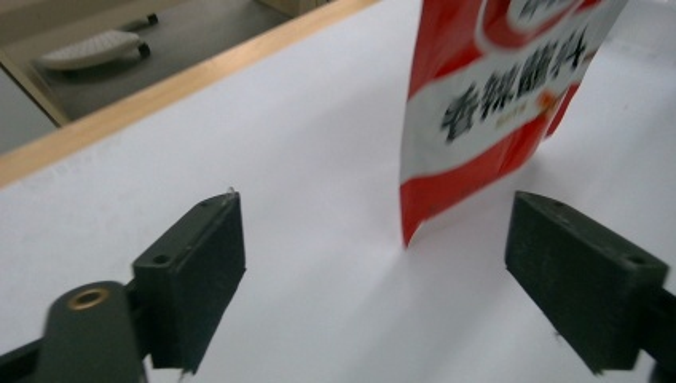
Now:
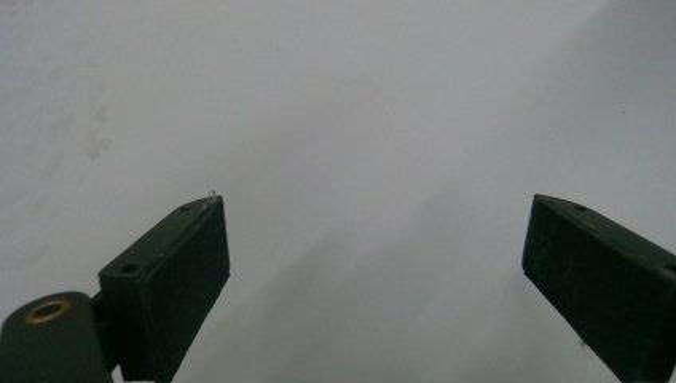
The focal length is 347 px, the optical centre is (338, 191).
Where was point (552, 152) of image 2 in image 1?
[461, 279]
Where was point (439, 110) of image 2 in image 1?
[386, 249]
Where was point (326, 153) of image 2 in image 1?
[310, 284]
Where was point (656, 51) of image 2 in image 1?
hidden
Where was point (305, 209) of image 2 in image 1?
[296, 328]
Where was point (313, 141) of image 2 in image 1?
[300, 275]
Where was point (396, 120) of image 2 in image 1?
[357, 257]
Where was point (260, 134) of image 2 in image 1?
[263, 270]
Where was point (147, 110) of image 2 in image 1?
hidden
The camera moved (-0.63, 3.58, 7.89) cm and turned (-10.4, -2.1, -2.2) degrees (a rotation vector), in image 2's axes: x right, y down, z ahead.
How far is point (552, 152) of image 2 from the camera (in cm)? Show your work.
In image 1: (461, 279)
Lens distortion: small
Corrected for the turn = (461, 279) rotated by (10.4, 2.1, 2.2) degrees = (469, 220)
Disparity in x = 469 - 552 = -83 px
Pixels from centre = 469 - 338 = 131 px
Depth = (focal length * move right - pixels from centre * move ahead) / disparity = (347 * (-0.63) - 131 * 7.89) / (-83) = (-218.61 - 1033.59) / (-83) = -1252.2 / (-83) = 15.1 cm
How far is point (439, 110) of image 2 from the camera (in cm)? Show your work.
In image 1: (386, 249)
Lens distortion: small
Corrected for the turn = (386, 249) rotated by (10.4, 2.1, 2.2) degrees = (397, 188)
Disparity in y = 188 - 110 = 78 px
Pixels from centre = 188 - 191 = -3 px
Depth = (focal length * move down - pixels from centre * move ahead) / disparity = (347 * 3.58 - (-3) * 7.89) / 78 = (1242.26 - (-23.67)) / 78 = 1265.93 / 78 = 16.2 cm
